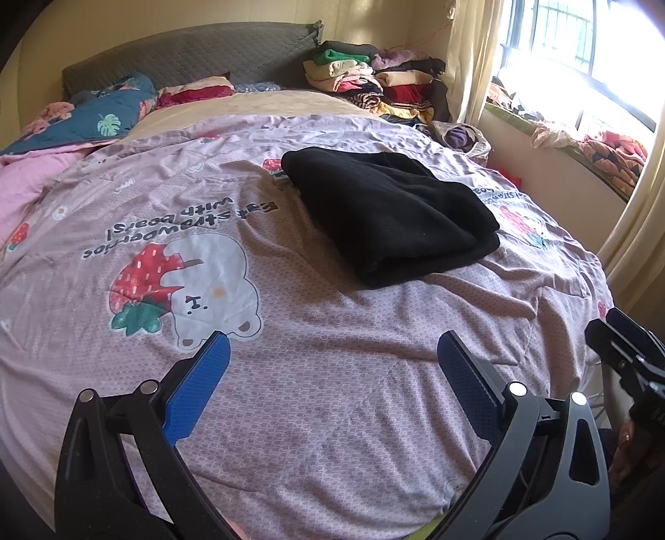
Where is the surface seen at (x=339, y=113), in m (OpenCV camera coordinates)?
(0.029, -0.605, 0.899)

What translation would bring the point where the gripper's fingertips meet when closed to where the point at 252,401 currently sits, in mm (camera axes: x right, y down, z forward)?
(-51, 53, 12)

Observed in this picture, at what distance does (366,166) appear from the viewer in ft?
1.051

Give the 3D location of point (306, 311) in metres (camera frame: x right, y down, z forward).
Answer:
(-0.020, 0.037, 0.201)

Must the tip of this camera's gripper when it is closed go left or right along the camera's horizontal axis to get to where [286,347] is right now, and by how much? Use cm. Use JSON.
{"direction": "left", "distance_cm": 3.3}

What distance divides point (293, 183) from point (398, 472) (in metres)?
0.355

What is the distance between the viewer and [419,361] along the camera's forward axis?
0.180m

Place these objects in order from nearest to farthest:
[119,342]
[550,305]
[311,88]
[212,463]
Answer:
1. [212,463]
2. [119,342]
3. [550,305]
4. [311,88]

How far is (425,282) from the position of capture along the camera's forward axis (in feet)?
0.780

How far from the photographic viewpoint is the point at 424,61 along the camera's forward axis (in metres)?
1.440

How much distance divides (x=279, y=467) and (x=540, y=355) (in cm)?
27.0

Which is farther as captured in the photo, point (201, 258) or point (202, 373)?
point (201, 258)

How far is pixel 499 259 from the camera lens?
11.17 inches

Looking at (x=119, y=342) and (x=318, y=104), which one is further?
(x=318, y=104)

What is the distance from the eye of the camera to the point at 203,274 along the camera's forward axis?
22.0 centimetres

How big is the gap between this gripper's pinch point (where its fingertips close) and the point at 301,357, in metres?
0.054

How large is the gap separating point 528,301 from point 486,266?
2.80 inches

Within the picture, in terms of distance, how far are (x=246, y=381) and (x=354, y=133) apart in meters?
0.625

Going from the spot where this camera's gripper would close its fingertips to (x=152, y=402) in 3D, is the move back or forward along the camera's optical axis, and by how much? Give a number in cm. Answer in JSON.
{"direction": "back", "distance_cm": 7.5}

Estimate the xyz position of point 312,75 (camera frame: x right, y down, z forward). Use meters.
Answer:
(-0.145, -1.399, 1.513)

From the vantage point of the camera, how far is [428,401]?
6.24 inches

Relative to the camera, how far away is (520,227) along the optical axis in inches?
14.72

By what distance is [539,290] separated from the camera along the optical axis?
9.68 inches

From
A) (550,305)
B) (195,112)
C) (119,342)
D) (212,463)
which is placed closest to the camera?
(212,463)

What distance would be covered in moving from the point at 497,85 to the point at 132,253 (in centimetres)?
241.6

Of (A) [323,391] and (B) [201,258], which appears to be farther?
(B) [201,258]

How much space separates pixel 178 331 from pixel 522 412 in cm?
21.4
